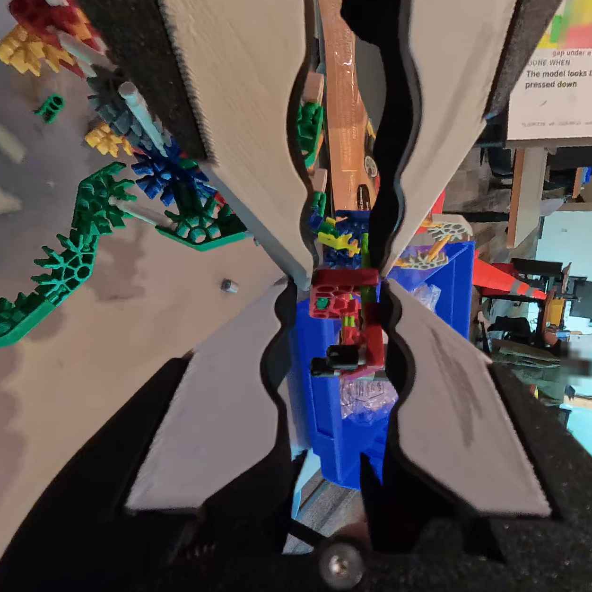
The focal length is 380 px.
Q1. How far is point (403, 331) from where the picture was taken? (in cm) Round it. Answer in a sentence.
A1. It's about 10 cm away.

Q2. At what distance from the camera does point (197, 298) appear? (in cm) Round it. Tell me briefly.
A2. Roughly 29 cm.

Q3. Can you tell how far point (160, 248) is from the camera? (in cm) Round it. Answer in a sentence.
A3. Its depth is about 27 cm.

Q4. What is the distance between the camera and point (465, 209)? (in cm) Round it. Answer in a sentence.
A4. Its depth is about 321 cm.

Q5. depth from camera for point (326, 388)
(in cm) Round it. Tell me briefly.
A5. Estimated at 36 cm.

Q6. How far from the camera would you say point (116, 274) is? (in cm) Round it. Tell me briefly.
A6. 25 cm.

